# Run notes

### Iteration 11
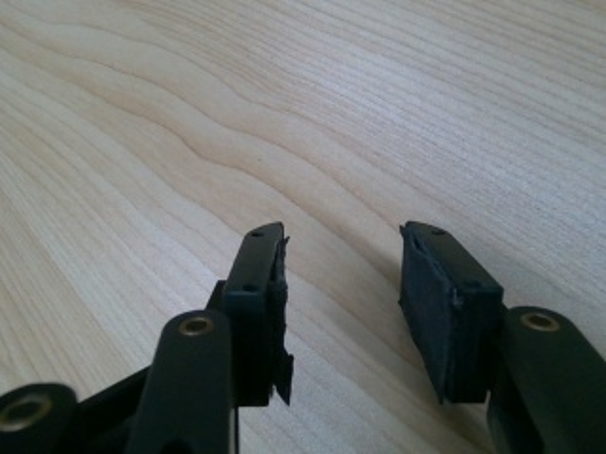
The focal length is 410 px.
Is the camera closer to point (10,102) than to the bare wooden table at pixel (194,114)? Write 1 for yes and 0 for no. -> 0
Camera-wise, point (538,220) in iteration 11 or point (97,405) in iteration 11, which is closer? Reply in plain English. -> Point (97,405) in iteration 11 is closer to the camera.

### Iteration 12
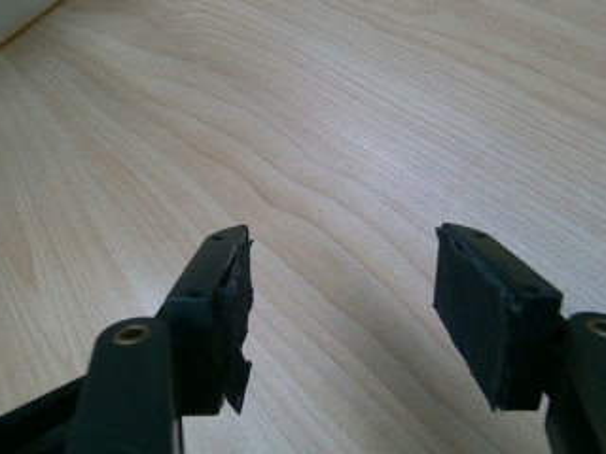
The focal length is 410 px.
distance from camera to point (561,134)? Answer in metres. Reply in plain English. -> That's 0.160 metres.
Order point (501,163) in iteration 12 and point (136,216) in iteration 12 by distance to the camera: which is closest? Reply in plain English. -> Point (501,163) in iteration 12 is the nearer one.
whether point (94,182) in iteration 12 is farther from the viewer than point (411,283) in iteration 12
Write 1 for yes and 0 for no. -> 1
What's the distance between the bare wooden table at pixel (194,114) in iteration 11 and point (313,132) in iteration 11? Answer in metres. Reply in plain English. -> They're about 0.050 metres apart.
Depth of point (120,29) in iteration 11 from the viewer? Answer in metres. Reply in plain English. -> It's 0.186 metres away.
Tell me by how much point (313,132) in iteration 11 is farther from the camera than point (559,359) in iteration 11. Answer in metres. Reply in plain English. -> 0.082 metres farther.
